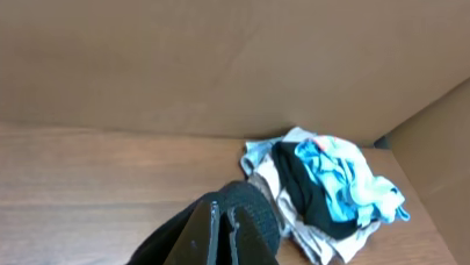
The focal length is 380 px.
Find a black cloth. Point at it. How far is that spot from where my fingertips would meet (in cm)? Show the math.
Where the fingertips would meet: pixel (222, 220), depth ≈ 9.5 cm
Black cloth: pixel (306, 192), depth ≈ 73.4 cm
Ahead = object depth - fingertip depth = 73.4 - 9.5 = 63.9 cm
Right of the fingertips ≈ 15.8 cm
Down from the fingertips ≈ 17.1 cm
Straight-line distance = √(ahead² + right² + down²) = √(63.9² + 15.8² + 17.1²) = 68.0 cm
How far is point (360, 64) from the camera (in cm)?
78.0
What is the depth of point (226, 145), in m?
0.881
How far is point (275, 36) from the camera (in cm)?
64.9
